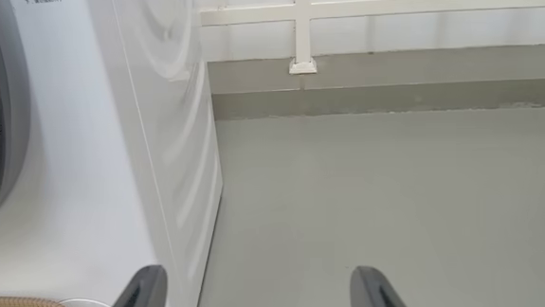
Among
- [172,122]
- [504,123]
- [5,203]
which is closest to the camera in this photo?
[5,203]

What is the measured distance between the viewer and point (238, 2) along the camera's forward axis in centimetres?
140.0

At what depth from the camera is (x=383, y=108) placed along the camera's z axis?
1.299 m

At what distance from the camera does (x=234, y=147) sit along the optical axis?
46.99 inches

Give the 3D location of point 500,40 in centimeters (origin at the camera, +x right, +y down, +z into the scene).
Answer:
(68.3, -33.2, 152.3)

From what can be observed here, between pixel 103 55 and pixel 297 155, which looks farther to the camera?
pixel 297 155

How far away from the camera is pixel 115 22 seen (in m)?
0.435

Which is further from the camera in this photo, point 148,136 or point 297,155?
point 297,155

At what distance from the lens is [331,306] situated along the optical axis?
0.691 m

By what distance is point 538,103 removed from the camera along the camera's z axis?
1276mm

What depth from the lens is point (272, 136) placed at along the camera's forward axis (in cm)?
122.8

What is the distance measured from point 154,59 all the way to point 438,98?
923 millimetres

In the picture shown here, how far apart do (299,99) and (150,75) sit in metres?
0.797

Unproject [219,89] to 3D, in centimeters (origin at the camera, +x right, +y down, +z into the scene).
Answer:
(-14.8, -17.0, 131.5)

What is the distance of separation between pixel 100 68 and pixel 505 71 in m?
1.196

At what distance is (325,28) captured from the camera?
59.17 inches

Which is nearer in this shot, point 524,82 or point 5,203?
point 5,203

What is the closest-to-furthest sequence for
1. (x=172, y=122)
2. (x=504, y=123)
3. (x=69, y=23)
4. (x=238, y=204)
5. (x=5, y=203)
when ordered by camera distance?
(x=69, y=23) → (x=5, y=203) → (x=172, y=122) → (x=238, y=204) → (x=504, y=123)

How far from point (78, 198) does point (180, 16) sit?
1.085 ft

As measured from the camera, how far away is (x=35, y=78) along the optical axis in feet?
1.344

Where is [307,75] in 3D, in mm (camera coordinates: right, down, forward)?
(93, -213, 1372)

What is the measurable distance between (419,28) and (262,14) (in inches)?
19.88

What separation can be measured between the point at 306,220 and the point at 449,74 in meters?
0.675
